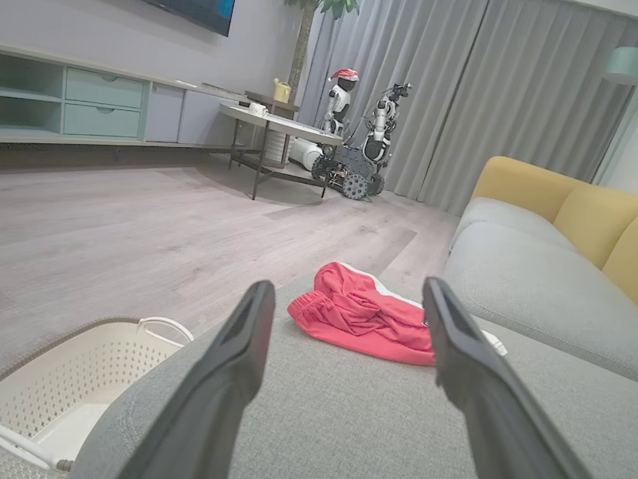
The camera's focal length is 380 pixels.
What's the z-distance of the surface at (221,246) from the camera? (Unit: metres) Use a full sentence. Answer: The camera sees the surface at (221,246) at a depth of 1.52 meters.
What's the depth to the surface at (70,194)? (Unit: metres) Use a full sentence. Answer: In this image, the depth of the surface at (70,194) is roughly 1.59 meters.
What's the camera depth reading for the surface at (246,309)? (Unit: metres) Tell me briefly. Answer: The surface at (246,309) is at a depth of 0.09 meters.
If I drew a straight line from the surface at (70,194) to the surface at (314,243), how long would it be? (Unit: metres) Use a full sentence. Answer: A straight line from the surface at (70,194) to the surface at (314,243) would be 1.04 meters long.
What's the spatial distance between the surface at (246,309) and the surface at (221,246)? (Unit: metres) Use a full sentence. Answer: The distance separating the surface at (246,309) and the surface at (221,246) is roughly 1.47 meters.
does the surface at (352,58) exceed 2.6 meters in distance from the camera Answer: Yes.
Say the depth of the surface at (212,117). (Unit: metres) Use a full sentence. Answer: The camera sees the surface at (212,117) at a depth of 2.51 meters.
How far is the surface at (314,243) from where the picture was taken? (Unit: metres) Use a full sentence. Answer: In camera coordinates, the surface at (314,243) has a depth of 1.82 meters.
